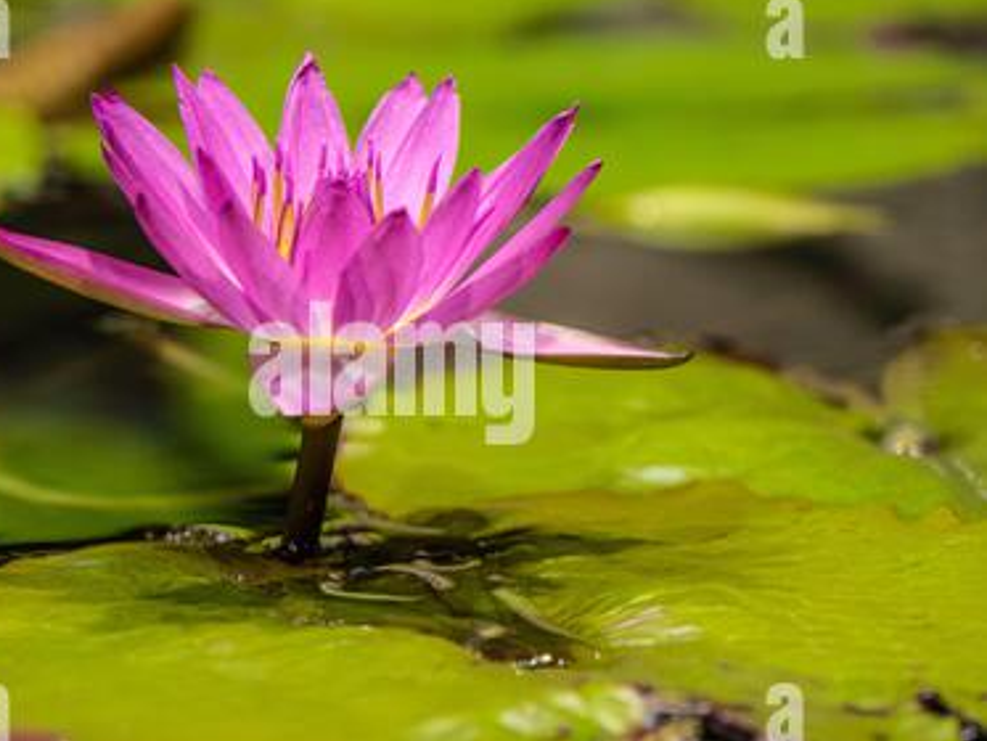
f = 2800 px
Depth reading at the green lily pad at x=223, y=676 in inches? I'd estimate 17.8 inches.
